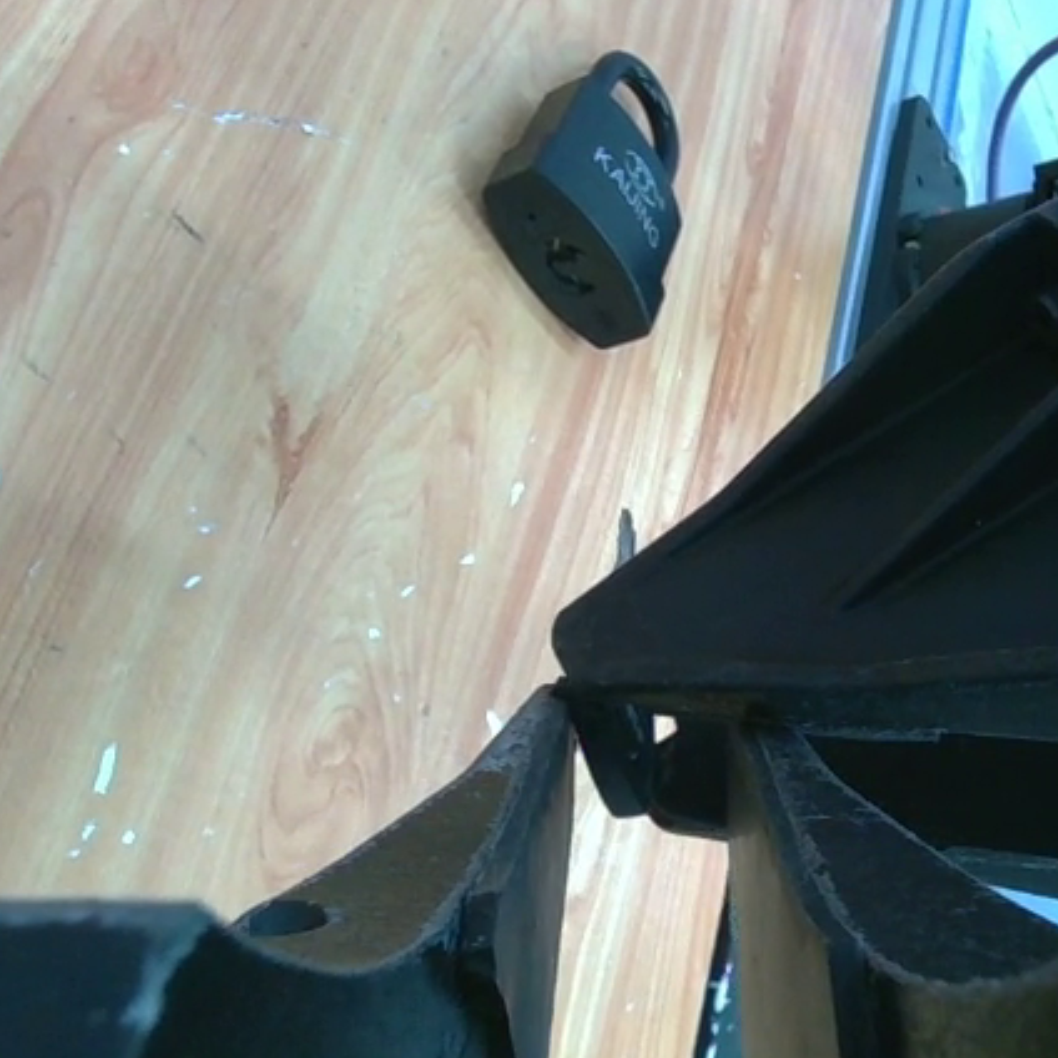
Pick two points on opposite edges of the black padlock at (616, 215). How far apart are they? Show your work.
Real size ≈ 5.6 cm
Edges: (539, 105), (663, 283)
Apparent size = sqrt((663 - 539)^2 + (283 - 105)^2) = 217 px
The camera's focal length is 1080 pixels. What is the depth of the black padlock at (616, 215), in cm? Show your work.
Depth = focal length * real size / apparent size = 1080 * 5.6 / 217 = 27.9 cm
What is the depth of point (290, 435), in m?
0.23
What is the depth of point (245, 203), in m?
0.22
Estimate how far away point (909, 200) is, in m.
0.50
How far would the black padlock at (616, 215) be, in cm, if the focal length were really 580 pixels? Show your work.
Depth = focal length * real size / apparent size = 580 * 5.6 / 217 = 15.0 cm
